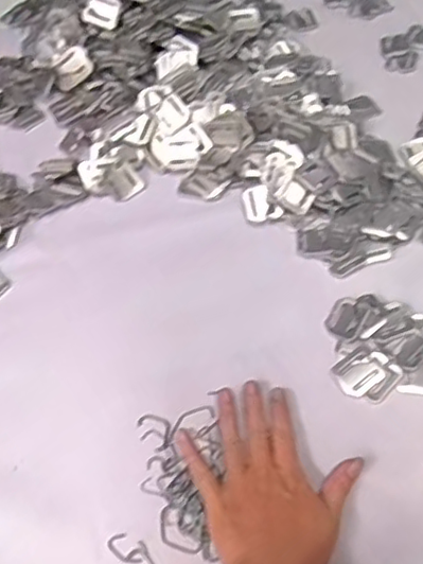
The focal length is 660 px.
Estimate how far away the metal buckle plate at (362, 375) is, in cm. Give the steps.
Endpoints: (342, 391), (380, 359)
Real span ≈ 4.2 cm
Span in pixels = √((380 − 342)² + (391 − 359)²) = 50 px
Distance = focal length × real span / span in pixels = 660 × 4.2 / 50 = 55.4 cm
